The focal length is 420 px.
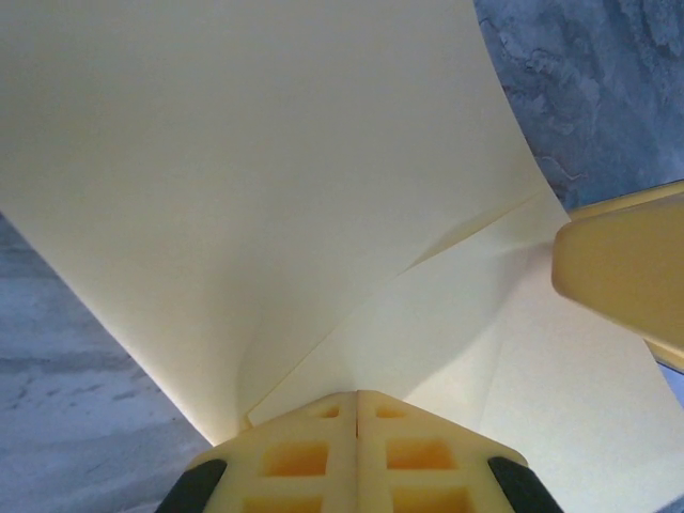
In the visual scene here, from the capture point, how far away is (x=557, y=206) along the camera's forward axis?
119mm

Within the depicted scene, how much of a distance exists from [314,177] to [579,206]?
0.322ft

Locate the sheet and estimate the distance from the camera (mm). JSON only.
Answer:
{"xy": [267, 192], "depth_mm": 73}

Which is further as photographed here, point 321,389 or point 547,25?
point 547,25

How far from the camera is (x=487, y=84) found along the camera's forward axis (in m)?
0.101

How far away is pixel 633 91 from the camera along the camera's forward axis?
5.66 inches

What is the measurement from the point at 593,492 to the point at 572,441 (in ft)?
0.100

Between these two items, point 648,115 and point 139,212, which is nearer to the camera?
point 139,212

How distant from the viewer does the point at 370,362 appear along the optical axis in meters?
0.092

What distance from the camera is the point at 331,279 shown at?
0.084 metres

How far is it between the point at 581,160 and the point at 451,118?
2.45 inches

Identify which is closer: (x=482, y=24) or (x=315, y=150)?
(x=315, y=150)

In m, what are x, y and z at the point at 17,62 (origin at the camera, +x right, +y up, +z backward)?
(-0.041, 0.024, -0.052)

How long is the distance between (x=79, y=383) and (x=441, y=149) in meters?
0.082

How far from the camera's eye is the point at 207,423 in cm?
7.5

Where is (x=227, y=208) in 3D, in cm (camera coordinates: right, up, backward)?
(-2.0, 0.8, -7.0)

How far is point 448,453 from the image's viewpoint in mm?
67

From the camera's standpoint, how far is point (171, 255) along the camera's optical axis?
6.6 centimetres
